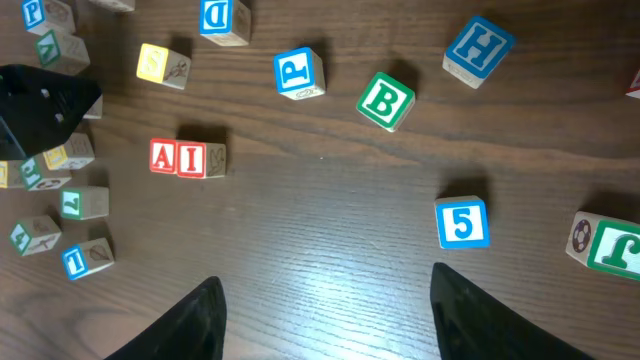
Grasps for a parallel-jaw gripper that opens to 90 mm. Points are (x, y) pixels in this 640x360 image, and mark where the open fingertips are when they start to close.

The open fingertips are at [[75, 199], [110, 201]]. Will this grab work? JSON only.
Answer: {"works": true}

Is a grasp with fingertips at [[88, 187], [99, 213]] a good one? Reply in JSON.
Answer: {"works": false, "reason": "too_narrow"}

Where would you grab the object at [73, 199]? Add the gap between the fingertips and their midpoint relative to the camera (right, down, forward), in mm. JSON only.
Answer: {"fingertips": [[81, 173], [105, 228]], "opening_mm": 65, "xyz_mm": [-237, 24, 342]}

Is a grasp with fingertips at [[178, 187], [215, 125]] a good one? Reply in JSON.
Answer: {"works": true}

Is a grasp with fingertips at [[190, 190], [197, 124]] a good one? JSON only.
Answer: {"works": true}

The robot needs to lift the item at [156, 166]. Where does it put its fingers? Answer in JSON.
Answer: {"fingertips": [[193, 186], [197, 129]]}

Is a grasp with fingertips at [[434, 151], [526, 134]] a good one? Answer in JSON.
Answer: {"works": false, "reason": "misses"}

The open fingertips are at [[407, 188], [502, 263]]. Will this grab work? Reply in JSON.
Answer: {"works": true}

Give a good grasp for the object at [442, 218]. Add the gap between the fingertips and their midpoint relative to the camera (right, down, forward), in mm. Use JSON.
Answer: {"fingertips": [[420, 222], [499, 213]], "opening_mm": 53, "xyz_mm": [102, 29, 232]}

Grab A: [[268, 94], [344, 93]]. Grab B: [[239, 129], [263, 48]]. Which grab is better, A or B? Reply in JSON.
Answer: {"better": "A", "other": "misses"}

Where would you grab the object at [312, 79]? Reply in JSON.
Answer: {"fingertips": [[296, 40], [312, 115]]}

